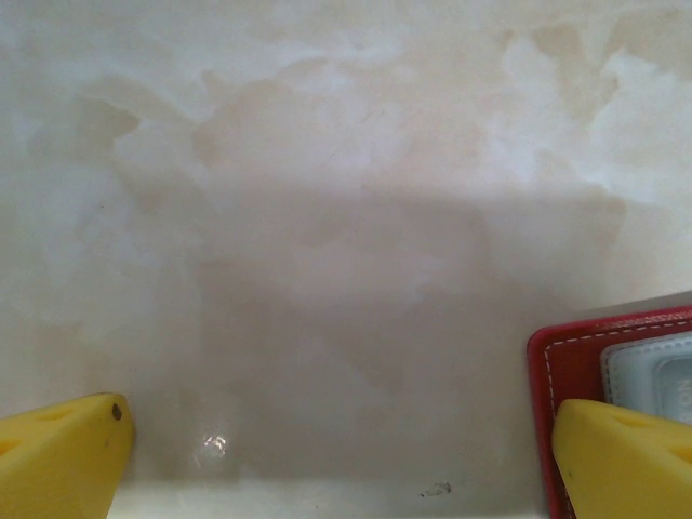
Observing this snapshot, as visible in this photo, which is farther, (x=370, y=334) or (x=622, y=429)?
(x=370, y=334)

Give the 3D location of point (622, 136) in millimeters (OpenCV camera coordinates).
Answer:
(61, -27, 91)

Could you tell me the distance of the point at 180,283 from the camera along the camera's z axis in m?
0.093

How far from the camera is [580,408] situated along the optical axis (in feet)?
0.279

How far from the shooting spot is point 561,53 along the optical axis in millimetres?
89

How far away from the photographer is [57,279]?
0.093 meters

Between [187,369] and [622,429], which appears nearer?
[622,429]

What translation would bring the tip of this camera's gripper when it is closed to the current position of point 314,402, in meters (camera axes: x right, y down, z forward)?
(-0.006, -0.003, 0.002)

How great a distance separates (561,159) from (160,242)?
89 millimetres

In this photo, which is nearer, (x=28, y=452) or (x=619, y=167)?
(x=28, y=452)

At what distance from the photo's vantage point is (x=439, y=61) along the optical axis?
0.293ft

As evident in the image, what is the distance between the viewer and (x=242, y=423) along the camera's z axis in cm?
9.6

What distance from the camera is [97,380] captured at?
0.312ft

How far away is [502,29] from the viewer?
89 mm

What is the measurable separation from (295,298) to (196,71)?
53mm

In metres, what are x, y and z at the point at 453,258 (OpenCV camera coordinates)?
(0.025, -0.001, 0.093)

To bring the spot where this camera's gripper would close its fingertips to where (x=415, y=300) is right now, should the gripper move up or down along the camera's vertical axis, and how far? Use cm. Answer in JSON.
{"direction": "up", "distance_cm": 2.6}

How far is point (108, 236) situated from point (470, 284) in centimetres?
8.0

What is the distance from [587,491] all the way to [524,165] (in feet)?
0.219

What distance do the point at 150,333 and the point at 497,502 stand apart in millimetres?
89

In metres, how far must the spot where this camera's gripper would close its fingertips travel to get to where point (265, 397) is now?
0.018

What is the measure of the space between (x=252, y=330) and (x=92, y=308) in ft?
0.118

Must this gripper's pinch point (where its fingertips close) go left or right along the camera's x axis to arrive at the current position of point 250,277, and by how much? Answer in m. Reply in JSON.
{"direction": "left", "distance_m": 0.020}

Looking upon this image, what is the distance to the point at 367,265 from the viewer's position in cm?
9.3

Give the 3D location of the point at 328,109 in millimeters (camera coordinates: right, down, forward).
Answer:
(-2, -33, 90)
